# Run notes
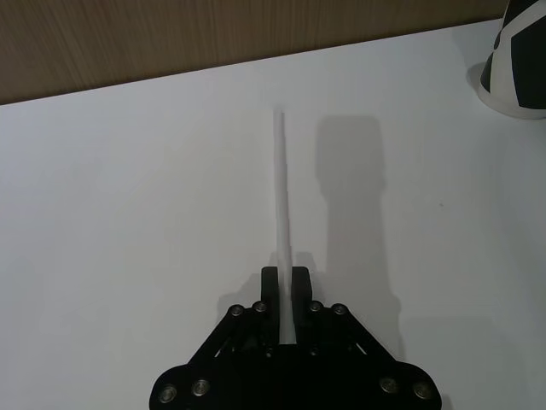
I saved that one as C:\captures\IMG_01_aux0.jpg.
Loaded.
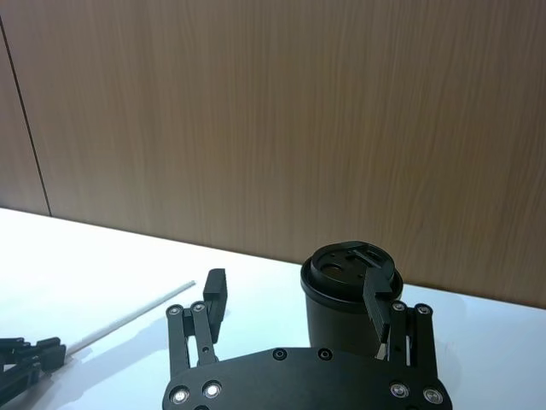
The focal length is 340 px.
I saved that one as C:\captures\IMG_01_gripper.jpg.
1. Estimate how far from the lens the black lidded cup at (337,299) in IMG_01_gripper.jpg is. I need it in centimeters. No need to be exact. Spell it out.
twenty-six centimetres
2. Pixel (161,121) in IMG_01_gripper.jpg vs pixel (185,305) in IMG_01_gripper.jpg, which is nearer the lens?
pixel (185,305) in IMG_01_gripper.jpg
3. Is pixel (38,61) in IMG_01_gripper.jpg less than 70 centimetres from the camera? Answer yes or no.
yes
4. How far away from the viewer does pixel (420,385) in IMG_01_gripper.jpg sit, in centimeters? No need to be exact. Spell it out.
ten centimetres
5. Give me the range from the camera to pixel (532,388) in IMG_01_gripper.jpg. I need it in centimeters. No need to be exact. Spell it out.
thirty centimetres
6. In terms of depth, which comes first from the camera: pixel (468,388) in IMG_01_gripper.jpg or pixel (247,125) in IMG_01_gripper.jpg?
pixel (468,388) in IMG_01_gripper.jpg
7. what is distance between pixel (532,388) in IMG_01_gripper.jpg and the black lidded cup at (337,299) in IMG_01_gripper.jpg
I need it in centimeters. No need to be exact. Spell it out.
twenty-one centimetres
